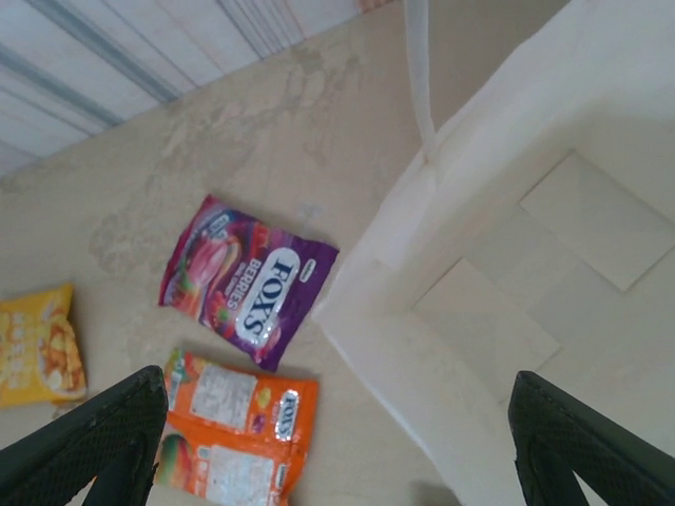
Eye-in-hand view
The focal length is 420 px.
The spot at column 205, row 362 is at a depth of 42 cm.
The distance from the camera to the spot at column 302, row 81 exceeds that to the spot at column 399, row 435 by 9 cm.
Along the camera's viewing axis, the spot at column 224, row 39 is 44 cm out.
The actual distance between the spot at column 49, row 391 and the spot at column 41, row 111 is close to 32 cm.
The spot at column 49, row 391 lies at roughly 47 cm from the camera.
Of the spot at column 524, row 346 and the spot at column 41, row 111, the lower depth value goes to the spot at column 524, row 346.
